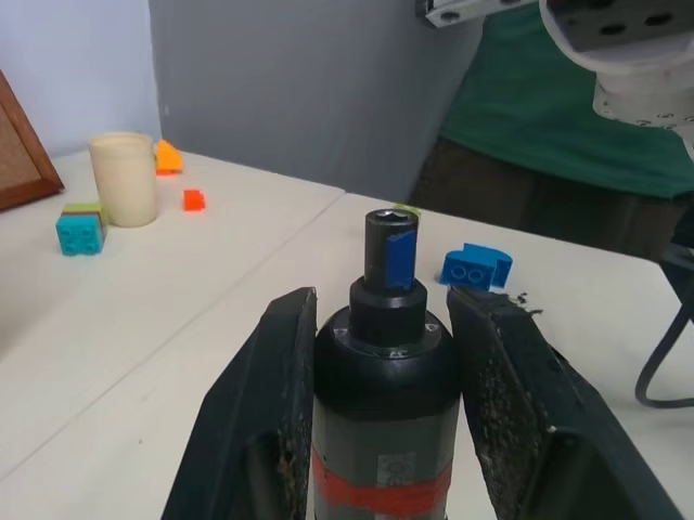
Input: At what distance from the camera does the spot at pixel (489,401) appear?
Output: 71 mm.
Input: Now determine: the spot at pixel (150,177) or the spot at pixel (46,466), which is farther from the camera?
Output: I think the spot at pixel (150,177).
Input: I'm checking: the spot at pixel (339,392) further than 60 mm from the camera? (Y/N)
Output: Y
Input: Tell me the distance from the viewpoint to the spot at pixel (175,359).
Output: That's 295 mm.
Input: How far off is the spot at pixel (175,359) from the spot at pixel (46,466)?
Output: 92 mm or so.
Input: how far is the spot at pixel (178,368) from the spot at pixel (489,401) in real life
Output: About 262 mm, straight-line.
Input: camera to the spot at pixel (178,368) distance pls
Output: Maybe 289 mm.
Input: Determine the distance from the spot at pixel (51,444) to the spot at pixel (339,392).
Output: Roughly 232 mm in a straight line.
